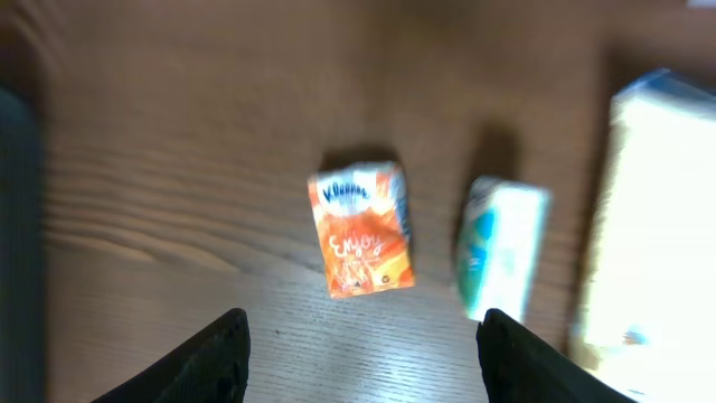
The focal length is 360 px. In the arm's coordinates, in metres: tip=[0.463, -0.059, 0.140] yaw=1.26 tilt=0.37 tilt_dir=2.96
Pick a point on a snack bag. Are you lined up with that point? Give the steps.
Snack bag: at (356, 194)
Where the gripper would land: (368, 243)
Offset right in the image: about -0.007 m
Offset up in the image: about 0.028 m
Image right, in the arm's axes = (cos(yaw), sin(yaw)) = (cos(1.26), sin(1.26)) = (0.306, 0.952)
Image up, in the arm's axes = (-sin(yaw), cos(yaw)) = (-0.952, 0.306)
Move = offset right * image right + offset up * image up = -0.007 * (0.306, 0.952) + 0.028 * (-0.952, 0.306) = (-0.029, 0.002) m
Goal = tip + move = (0.463, -0.059) + (-0.029, 0.002) = (0.434, -0.057) m
Length of the move = sqrt((-0.029)^2 + 0.002^2) = 0.029 m
Lined up (within 0.02 m)? 0.029 >= 0.02, so no
